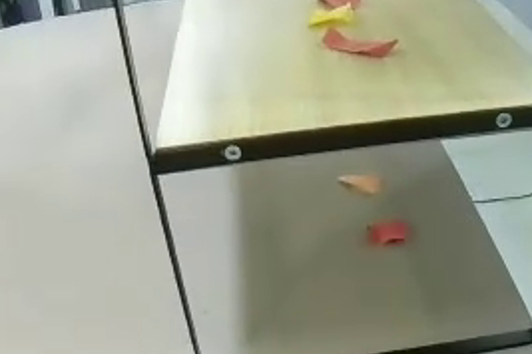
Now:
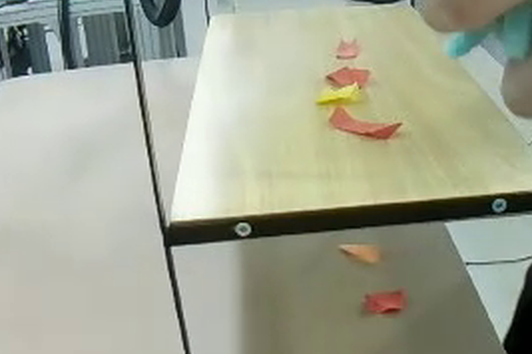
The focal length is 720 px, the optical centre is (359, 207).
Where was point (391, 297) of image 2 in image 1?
[394, 227]
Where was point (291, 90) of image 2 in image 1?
[282, 14]
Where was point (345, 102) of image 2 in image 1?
[338, 23]
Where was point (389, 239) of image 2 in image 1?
[390, 169]
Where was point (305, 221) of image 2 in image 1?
[299, 142]
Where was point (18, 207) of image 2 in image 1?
[8, 156]
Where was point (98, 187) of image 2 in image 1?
[89, 131]
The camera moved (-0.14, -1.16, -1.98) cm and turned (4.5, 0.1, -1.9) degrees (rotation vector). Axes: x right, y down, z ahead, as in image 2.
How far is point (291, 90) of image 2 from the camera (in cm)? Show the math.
Match in image 1: (282, 14)
Lens distortion: too large to triangulate
Depth ≈ 48.3 cm
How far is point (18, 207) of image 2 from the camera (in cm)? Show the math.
Match in image 1: (8, 156)
Lens distortion: too large to triangulate
Depth ≈ 68.6 cm
